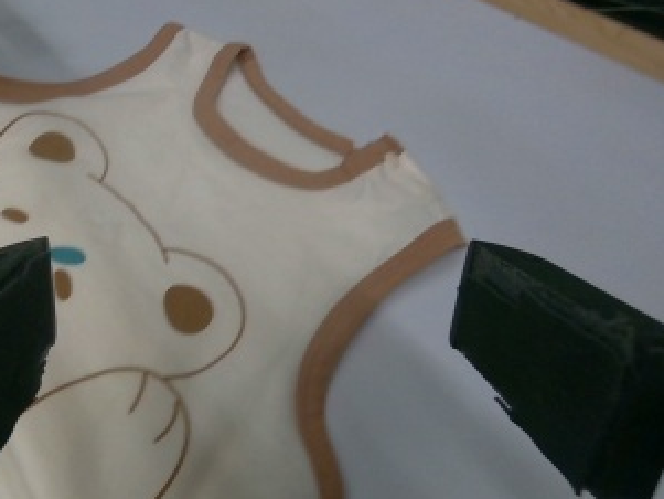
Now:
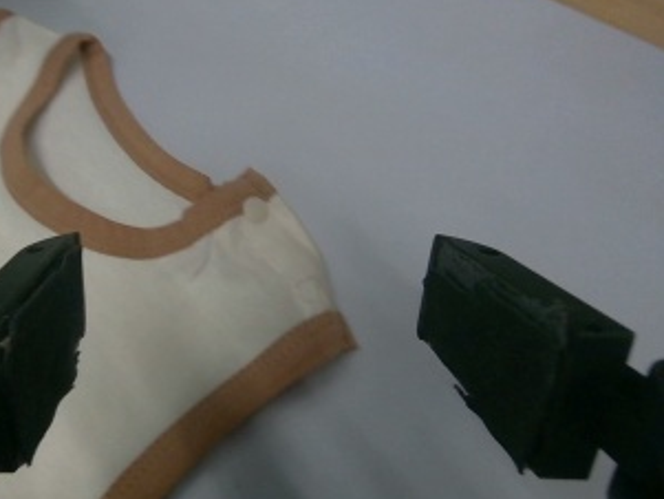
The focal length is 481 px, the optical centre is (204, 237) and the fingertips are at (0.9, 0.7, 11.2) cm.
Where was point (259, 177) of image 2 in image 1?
[393, 140]
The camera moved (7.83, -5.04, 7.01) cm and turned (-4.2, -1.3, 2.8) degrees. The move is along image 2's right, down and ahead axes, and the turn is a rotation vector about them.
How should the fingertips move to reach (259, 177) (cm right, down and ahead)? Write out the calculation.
Match in image 1: (393, 140)
Lens distortion: small
With the camera's turn undone = (393, 140) rotated by (4.2, 1.3, -2.8) degrees = (403, 92)
Disparity in x = 403 − 259 = 144 px
Pixels from centre = 403 − 204 = 199 px
Depth = (focal length × move right − pixels from centre × move ahead) / disparity = (481 × 7.83 − 199 × 7.01) / 144 = (3766.23 − 1394.99) / 144 = 2371.24 / 144 = 16.5 cm
Right of the camera = (x − centre x) × depth / focal length = (259 − 204) × 16.5 / 481 = 1.9 cm
Down from the camera = (y − centre y) × depth / focal length = (177 − 237) × 16.5 / 481 = -2.1 cm
Offset = (right, down, depth) − fingertips = (1.9, -2.1, 16.5) − (0.9, 0.7, 11.2) = (1.0, -2.8, 5.3) cm
Between the fingers? no
